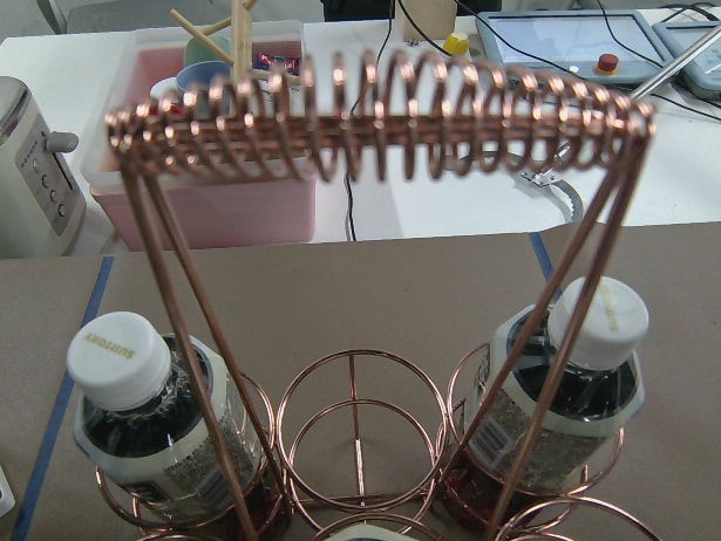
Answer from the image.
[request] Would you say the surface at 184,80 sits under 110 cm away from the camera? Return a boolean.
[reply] True
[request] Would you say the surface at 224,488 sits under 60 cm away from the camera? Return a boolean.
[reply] True
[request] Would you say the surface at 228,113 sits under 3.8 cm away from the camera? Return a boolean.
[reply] False
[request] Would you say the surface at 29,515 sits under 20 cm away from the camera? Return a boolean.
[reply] False
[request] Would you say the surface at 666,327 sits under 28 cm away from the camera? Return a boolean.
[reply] False
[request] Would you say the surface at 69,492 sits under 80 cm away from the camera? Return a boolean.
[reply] True
